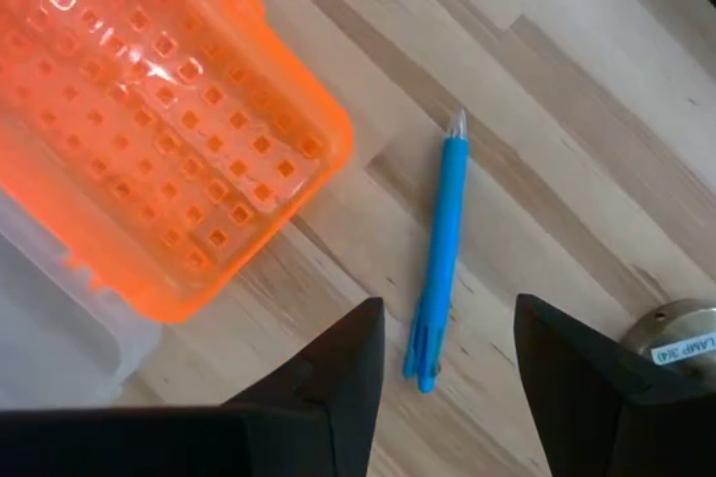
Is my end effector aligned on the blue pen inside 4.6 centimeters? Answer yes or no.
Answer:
Yes.
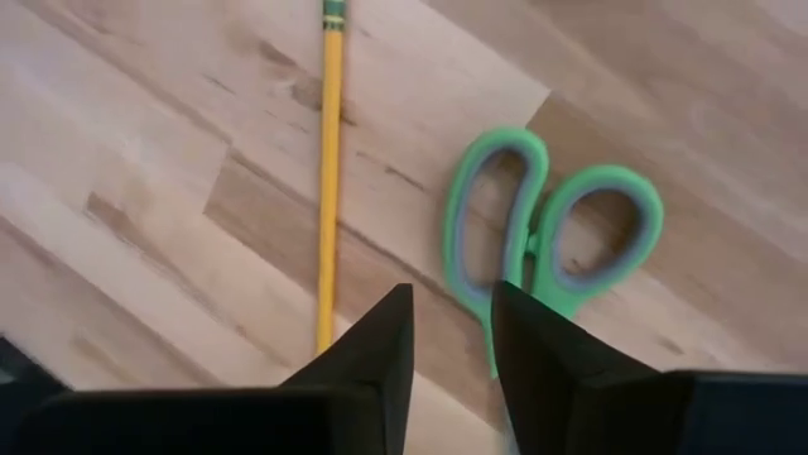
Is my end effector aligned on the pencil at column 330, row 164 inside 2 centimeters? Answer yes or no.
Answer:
No.
